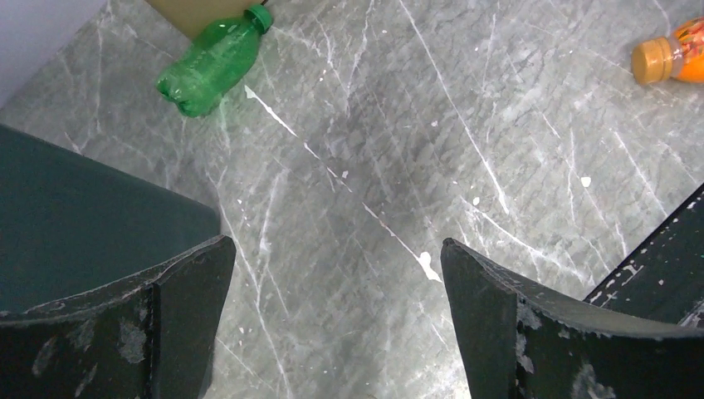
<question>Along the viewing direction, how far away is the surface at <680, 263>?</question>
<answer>323 mm.</answer>
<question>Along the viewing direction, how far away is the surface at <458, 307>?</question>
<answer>126 mm.</answer>
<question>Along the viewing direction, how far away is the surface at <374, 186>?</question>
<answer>391 mm.</answer>
